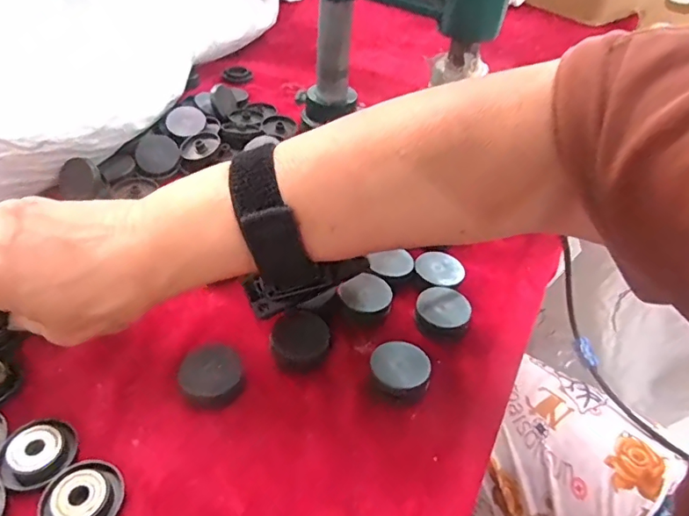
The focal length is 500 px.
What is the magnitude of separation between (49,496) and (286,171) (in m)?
0.17

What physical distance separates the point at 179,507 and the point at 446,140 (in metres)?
0.20

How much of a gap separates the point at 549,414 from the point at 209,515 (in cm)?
30.0

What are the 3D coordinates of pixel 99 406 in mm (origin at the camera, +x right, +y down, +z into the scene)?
(-124, 75, 255)

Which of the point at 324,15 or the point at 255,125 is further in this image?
the point at 255,125

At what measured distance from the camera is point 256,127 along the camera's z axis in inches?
17.72

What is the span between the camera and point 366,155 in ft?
0.69

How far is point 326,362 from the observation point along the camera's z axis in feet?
0.93

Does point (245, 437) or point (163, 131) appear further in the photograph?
point (163, 131)

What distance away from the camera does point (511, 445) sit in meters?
0.42

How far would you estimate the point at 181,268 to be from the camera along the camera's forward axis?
8.76 inches

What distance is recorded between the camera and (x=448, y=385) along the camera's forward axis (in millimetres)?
280

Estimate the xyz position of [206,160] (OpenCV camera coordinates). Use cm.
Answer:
(-11.3, -8.0, 41.3)

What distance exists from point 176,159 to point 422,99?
0.26 meters

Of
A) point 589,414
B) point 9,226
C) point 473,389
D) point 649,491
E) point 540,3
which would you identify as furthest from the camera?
point 540,3

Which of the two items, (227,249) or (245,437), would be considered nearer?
(227,249)

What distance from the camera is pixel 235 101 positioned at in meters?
0.48

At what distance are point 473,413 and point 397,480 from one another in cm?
5.9

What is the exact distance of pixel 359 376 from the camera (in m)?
0.28

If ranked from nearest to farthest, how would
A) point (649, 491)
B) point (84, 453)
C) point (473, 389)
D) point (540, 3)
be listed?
point (84, 453), point (473, 389), point (649, 491), point (540, 3)

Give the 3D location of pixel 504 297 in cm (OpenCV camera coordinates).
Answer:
(10.5, 2.6, 33.3)

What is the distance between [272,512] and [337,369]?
8.1 centimetres

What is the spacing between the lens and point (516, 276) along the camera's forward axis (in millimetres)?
348
